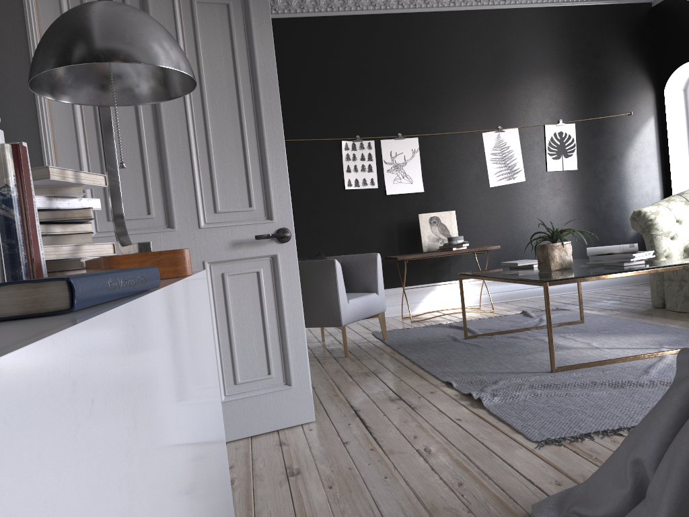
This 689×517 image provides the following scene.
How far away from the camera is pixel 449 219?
6.84 meters

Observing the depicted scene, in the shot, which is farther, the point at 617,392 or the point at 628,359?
the point at 628,359

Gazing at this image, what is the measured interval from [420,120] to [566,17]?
2.28 m

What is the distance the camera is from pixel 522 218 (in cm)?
730

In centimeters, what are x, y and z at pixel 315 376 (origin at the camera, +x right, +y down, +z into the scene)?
(-20, 75, 422)

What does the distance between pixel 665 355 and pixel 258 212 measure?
8.70 feet

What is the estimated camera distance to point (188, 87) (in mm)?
1342

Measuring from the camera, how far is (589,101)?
24.3 ft

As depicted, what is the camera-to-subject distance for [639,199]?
24.8ft

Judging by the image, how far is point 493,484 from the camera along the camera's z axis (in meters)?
2.14

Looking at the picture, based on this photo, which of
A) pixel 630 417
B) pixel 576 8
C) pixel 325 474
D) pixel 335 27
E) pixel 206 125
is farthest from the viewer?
pixel 576 8

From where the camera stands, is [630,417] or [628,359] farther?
[628,359]

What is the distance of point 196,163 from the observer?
114 inches

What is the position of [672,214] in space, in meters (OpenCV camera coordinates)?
(3.08, -0.53, 5.60)

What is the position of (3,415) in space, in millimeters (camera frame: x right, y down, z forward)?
(-140, 60, 245)

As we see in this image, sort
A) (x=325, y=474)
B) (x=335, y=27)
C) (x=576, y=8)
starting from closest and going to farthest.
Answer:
(x=325, y=474), (x=335, y=27), (x=576, y=8)

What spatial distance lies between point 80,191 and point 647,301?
234 inches

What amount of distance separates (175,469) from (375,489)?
5.42ft

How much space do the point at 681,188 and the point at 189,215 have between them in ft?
22.7

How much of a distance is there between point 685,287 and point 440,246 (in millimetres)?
2393

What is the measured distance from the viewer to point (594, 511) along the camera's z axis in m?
1.74

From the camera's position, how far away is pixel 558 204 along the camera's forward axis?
7.38 meters

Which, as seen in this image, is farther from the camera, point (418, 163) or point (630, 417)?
point (418, 163)
